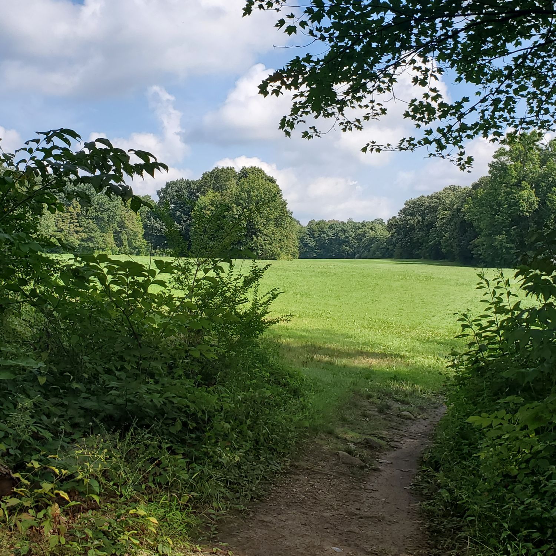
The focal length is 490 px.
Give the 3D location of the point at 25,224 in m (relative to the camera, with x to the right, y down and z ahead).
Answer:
(-2.40, -0.51, 4.64)

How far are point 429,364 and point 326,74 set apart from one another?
29.2 feet

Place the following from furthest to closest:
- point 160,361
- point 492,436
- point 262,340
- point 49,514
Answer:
point 262,340 > point 160,361 > point 492,436 > point 49,514

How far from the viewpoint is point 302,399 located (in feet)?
24.6

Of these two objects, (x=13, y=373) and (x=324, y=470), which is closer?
(x=13, y=373)

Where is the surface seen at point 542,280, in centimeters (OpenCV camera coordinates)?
(222, 2, 411)

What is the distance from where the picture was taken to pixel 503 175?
53.3 m

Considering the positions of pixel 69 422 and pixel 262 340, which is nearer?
pixel 69 422

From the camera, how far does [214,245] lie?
247 inches

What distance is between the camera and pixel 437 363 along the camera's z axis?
1286cm

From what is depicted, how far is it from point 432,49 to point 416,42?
0.82 ft

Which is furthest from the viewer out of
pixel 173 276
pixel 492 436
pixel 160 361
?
pixel 173 276

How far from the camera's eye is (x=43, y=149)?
12.2 feet

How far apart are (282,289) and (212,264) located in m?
24.1

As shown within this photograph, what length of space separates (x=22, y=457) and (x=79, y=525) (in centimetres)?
67

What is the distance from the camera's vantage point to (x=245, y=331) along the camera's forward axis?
6586 millimetres

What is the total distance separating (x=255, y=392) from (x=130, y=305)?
224 centimetres

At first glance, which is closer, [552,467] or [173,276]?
[552,467]

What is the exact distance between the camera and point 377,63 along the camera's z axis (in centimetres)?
606

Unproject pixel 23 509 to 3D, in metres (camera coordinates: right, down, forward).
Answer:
(-1.63, 1.48, 3.13)

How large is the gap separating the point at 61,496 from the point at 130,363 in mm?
1457

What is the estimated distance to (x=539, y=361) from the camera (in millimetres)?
4523

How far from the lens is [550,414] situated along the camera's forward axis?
3549 mm
